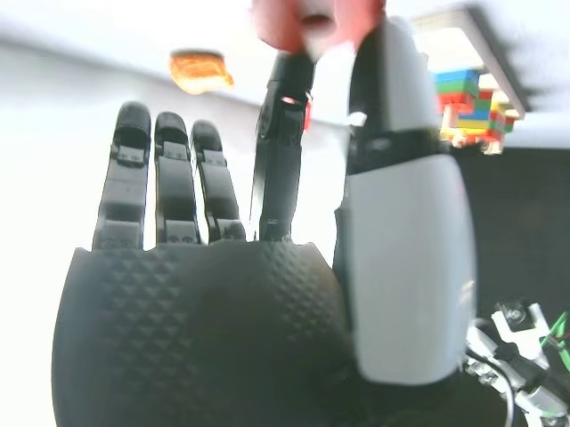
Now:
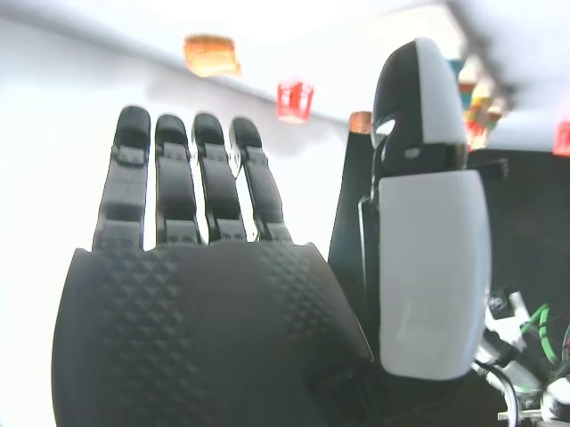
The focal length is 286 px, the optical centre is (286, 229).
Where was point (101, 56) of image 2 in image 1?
[82, 75]
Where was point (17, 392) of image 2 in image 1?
out of view
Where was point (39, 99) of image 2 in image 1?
[17, 126]
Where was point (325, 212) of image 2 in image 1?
[329, 217]
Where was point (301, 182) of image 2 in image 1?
[303, 190]
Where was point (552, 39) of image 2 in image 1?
out of view
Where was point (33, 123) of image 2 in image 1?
[12, 152]
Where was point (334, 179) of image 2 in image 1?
[337, 183]
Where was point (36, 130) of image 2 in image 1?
[16, 160]
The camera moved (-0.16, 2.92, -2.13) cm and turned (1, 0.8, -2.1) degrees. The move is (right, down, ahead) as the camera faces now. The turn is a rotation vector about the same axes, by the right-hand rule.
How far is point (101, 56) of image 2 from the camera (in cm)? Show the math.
In image 1: (82, 75)
Lens distortion: too large to triangulate
Estimated depth ≈ 27.4 cm
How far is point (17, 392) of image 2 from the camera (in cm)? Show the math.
In image 1: out of view, so can't triangulate
Estimated depth ≈ 30.5 cm
